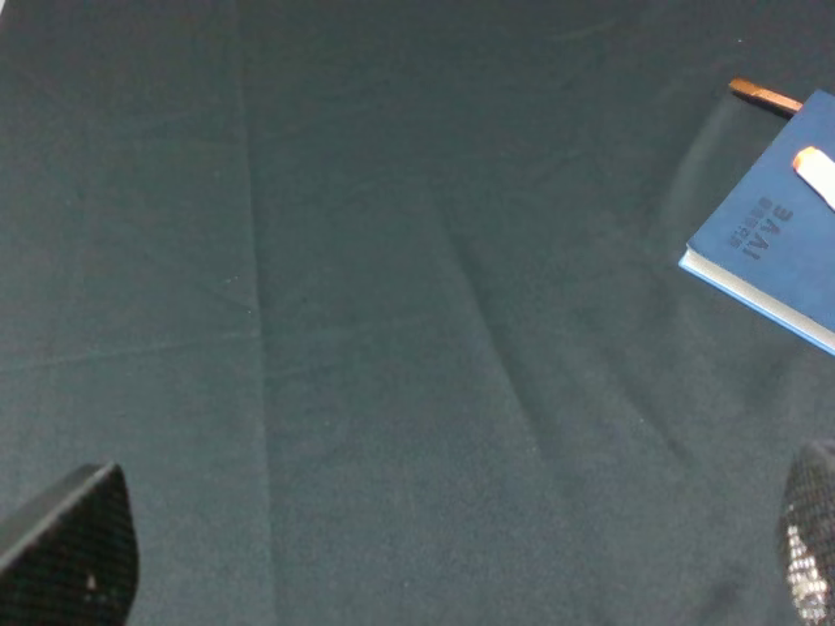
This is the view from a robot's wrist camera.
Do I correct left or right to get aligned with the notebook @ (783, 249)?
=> right
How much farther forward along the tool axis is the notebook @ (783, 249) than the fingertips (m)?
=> 0.302
